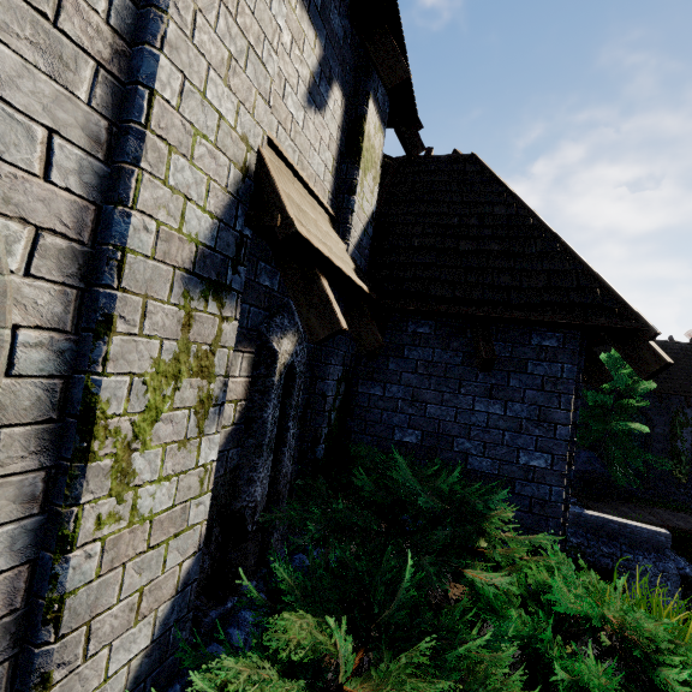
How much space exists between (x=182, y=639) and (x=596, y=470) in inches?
872

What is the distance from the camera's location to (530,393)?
15.8 ft

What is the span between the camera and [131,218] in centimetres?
172

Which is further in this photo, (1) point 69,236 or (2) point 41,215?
(1) point 69,236

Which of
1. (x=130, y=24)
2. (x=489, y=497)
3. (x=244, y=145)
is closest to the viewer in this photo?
(x=130, y=24)

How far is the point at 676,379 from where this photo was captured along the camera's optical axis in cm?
2162

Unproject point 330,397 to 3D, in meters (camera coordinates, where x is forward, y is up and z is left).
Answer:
(4.56, -0.60, 0.17)

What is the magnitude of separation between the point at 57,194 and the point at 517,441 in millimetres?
4981

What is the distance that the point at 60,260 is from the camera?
157 centimetres

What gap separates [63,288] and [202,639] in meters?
2.46

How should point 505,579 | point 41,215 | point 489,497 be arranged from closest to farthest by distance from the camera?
point 41,215 < point 505,579 < point 489,497

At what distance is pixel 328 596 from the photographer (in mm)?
2460

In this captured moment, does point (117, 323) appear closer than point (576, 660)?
Yes

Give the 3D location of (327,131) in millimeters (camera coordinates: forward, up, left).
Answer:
(4078, 2299, 194)

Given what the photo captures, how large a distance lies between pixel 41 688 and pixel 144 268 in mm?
1802

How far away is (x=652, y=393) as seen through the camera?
2186 cm

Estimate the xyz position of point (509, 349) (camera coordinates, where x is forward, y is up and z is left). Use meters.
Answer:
(4.92, -0.04, -2.12)

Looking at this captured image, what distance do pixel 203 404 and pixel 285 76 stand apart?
8.99 ft

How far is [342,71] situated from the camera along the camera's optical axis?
4282 millimetres

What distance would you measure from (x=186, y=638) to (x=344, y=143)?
16.0 ft

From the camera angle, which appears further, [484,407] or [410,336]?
[410,336]

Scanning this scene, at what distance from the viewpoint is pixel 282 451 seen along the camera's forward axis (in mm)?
3699

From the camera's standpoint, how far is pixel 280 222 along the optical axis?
8.09ft
